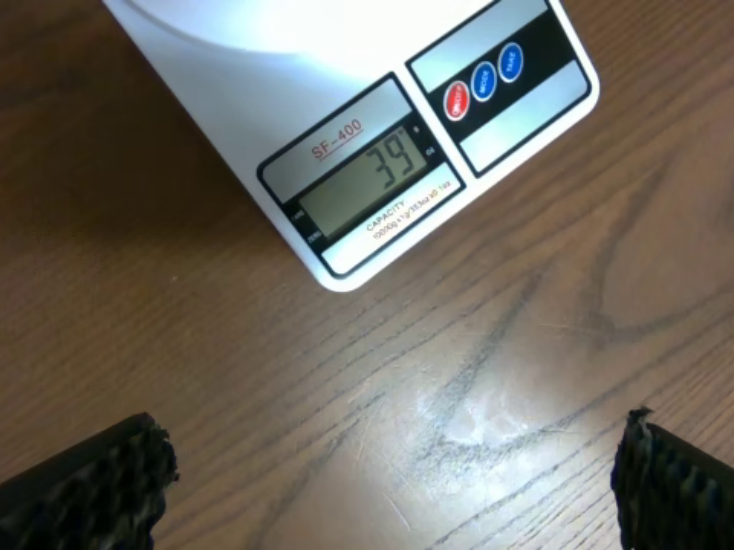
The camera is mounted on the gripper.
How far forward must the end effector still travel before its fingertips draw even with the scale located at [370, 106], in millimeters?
135 mm.
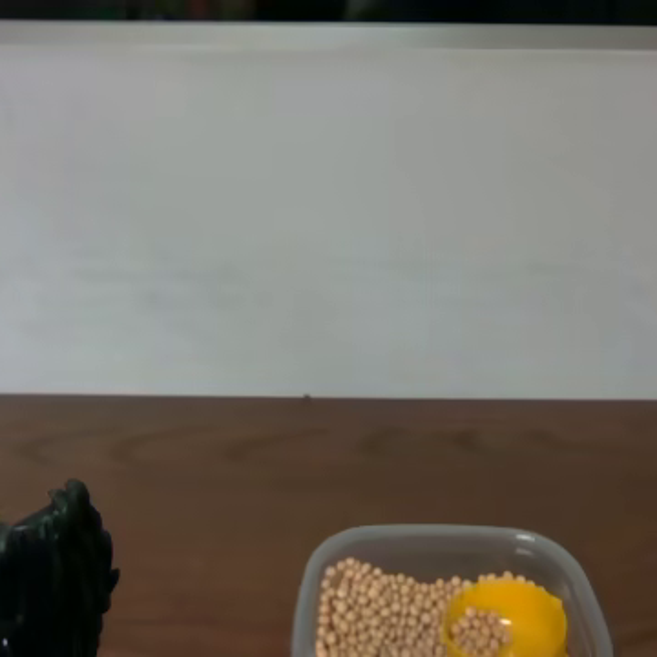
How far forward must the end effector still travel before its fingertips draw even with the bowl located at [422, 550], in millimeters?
199 mm.
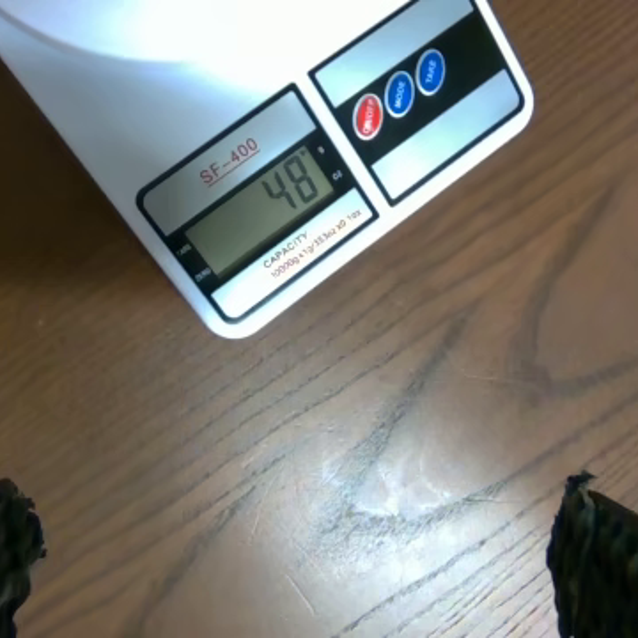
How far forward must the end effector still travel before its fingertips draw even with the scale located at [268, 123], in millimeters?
135 mm.
